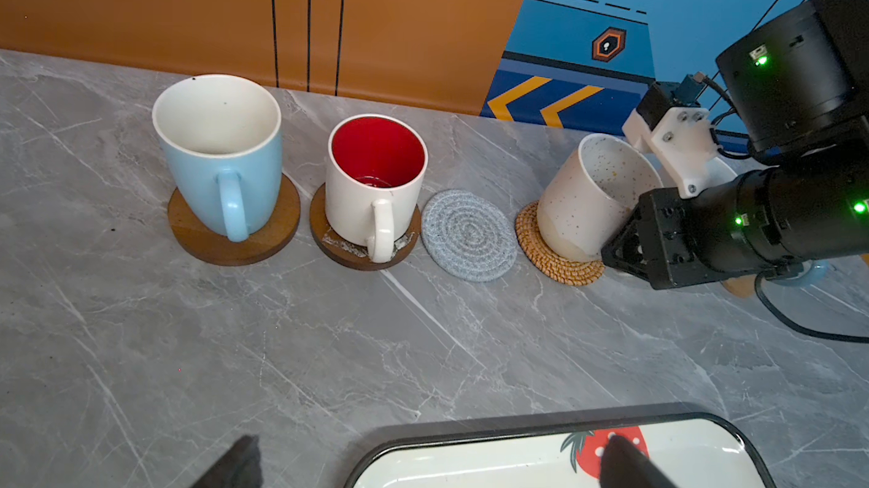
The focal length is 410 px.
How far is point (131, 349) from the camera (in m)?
0.30
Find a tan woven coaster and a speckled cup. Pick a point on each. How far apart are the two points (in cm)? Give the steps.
Tan woven coaster: at (556, 262), depth ≈ 43.8 cm
Speckled cup: at (584, 197), depth ≈ 36.8 cm
Gap in the image plane ≈ 6.1 cm
Depth gap = 43.8 − 36.8 = 7.0 cm
Distance = √(gap in the image plane² + depth gap²) = √(6.1² + 7.0²) = 9.3 cm
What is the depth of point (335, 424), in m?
0.30
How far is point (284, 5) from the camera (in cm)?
45.5
